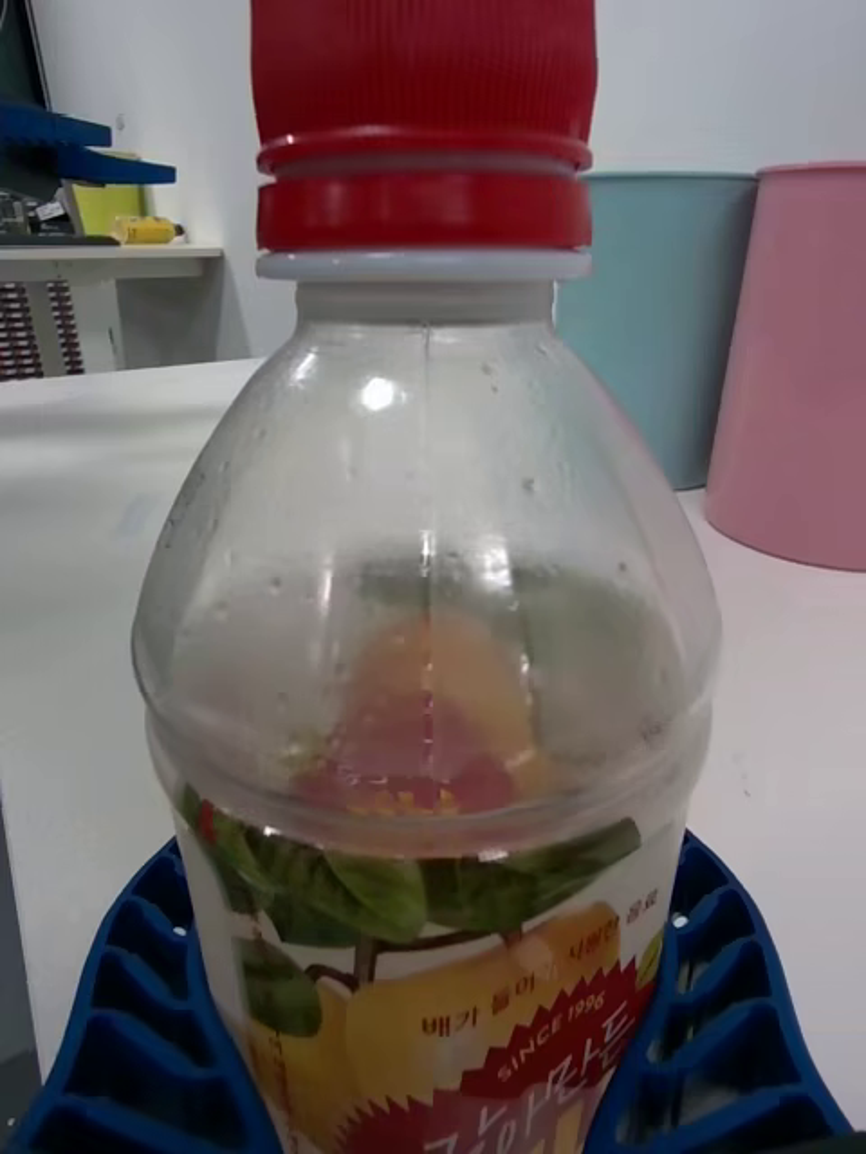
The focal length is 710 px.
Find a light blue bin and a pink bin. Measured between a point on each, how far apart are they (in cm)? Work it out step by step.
Light blue bin: pixel (657, 311), depth ≈ 49.4 cm
Pink bin: pixel (789, 455), depth ≈ 43.2 cm
Gap across the image ≈ 12.8 cm
Depth gap = 49.4 − 43.2 = 6.2 cm
Distance = √(gap across the image² + depth gap²) = √(12.8² + 6.2²) = 14.2 cm
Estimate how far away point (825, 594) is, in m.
0.411
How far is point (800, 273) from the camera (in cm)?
39.6
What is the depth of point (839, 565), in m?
0.436
